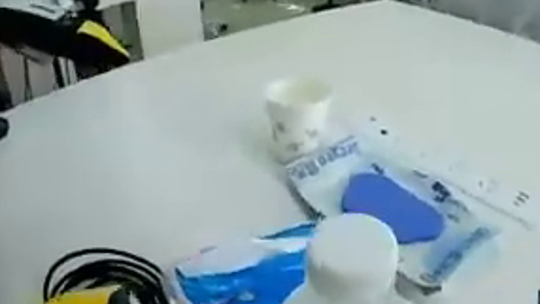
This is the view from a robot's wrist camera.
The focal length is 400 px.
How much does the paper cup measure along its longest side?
9.1 cm
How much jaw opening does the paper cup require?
6.3 cm
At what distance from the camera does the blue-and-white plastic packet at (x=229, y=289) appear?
27.8 cm
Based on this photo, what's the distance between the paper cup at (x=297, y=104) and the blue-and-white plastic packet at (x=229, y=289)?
21.2 cm
